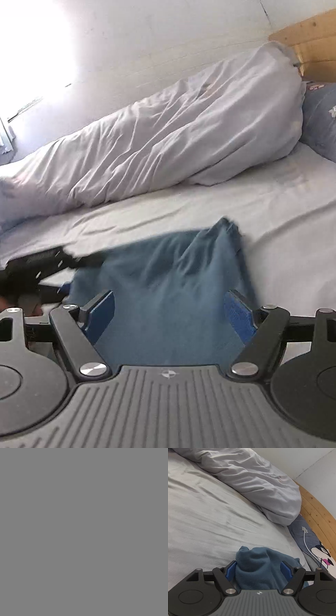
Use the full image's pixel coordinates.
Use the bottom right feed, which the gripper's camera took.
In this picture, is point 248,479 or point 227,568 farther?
point 248,479

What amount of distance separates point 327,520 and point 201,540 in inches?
40.40

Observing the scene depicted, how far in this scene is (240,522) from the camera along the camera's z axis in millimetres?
260

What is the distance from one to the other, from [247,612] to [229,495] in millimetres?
334

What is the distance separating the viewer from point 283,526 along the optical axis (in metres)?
0.594

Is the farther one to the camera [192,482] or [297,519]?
[297,519]

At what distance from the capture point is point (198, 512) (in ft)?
0.544

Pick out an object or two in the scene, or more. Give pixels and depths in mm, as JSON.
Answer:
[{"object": "grey bed sheet", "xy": [195, 520], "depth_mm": 149}]

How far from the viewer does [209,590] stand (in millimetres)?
56

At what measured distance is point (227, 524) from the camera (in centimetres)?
21.3

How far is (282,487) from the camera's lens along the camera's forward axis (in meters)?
0.575

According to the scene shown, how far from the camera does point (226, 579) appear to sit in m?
0.075

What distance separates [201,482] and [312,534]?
0.755 m

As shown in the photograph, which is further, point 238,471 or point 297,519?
point 297,519

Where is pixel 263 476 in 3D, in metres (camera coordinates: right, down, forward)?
(0.056, -0.300, 0.466)

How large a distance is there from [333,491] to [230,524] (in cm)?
119.9

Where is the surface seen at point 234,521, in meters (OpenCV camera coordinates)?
(-0.044, -0.027, 0.242)

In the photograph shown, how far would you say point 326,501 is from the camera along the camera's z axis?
0.819 metres
